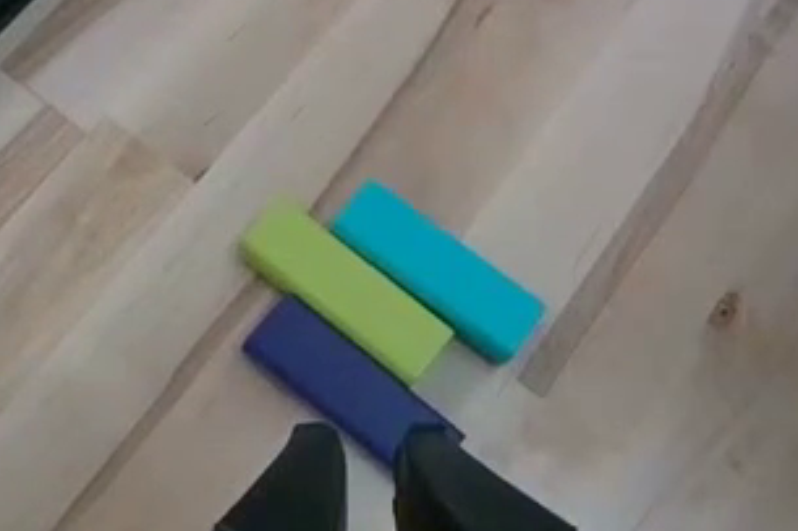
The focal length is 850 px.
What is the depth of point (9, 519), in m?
0.275
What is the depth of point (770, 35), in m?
0.335
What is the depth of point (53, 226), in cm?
30.1
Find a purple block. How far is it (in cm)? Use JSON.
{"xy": [315, 359], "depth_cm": 27.9}
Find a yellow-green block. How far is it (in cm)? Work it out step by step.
Pixel: (302, 260)
Edges: (257, 223), (429, 359)
Apparent span = √((429 - 257)² + (359 - 223)²) = 219 px
Real span ≈ 7.4 cm
Distance = focal length × real span / apparent span = 850 × 7.4 / 219 = 28.7 cm
